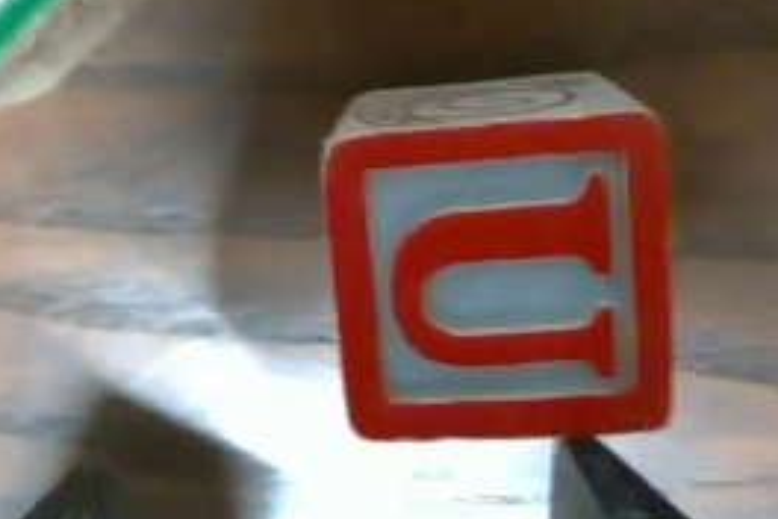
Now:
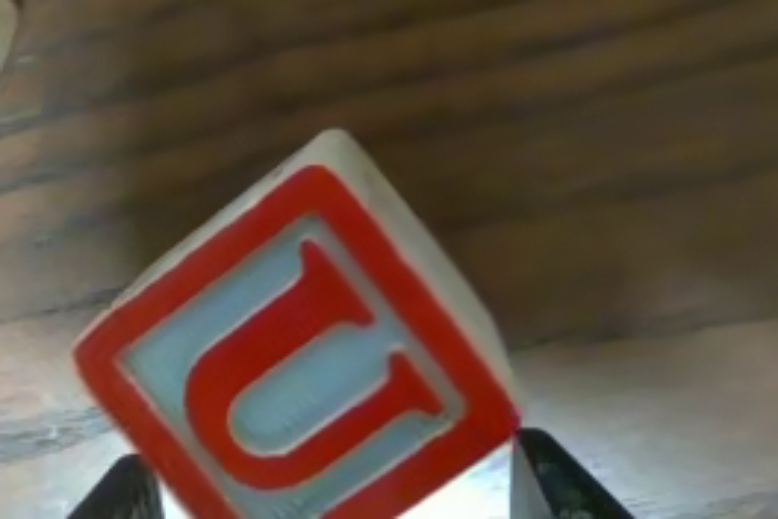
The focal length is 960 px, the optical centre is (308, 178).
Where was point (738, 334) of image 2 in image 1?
out of view
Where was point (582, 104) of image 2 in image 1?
out of view
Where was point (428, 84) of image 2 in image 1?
out of view
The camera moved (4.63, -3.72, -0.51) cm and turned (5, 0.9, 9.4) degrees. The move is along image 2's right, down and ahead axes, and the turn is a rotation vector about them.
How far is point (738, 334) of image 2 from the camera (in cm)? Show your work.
Same point in image 1: out of view, so can't triangulate
Estimated depth ≈ 11.0 cm
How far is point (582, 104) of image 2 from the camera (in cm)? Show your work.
Same point in image 1: out of view, so can't triangulate
Estimated depth ≈ 10.8 cm
